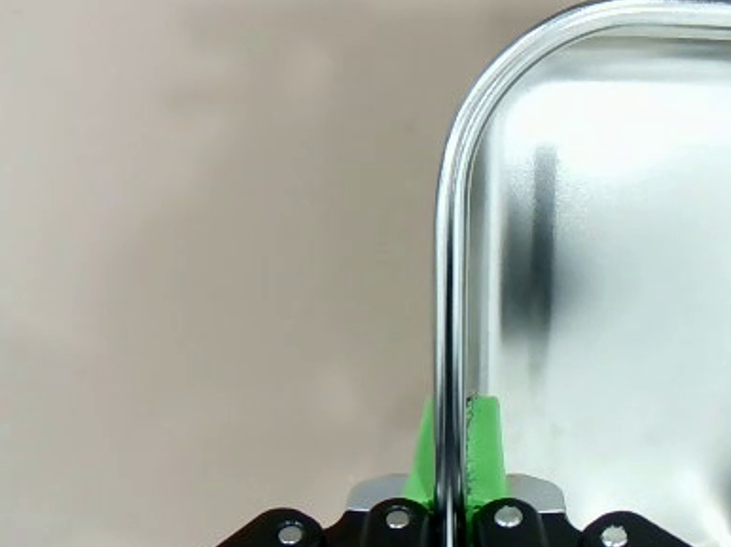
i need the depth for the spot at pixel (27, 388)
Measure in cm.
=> 35.2 cm
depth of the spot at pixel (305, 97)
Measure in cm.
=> 29.9 cm
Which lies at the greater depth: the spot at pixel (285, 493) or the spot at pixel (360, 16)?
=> The spot at pixel (285, 493)
